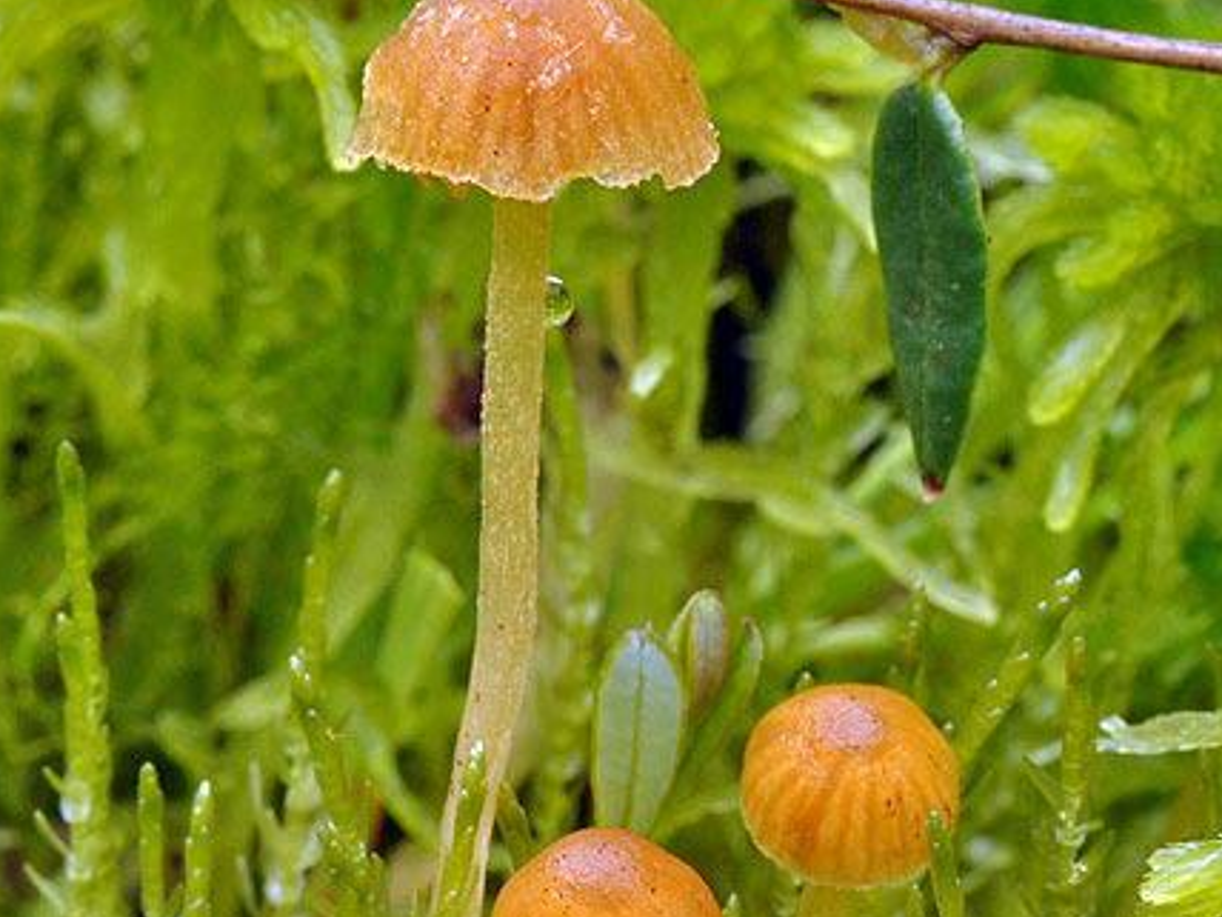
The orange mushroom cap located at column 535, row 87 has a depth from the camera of 90 millimeters.
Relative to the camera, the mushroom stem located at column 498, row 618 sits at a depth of 99 millimeters.
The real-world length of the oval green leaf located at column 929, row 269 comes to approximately 14 millimeters.
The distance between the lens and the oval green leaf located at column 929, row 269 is 98 millimeters.
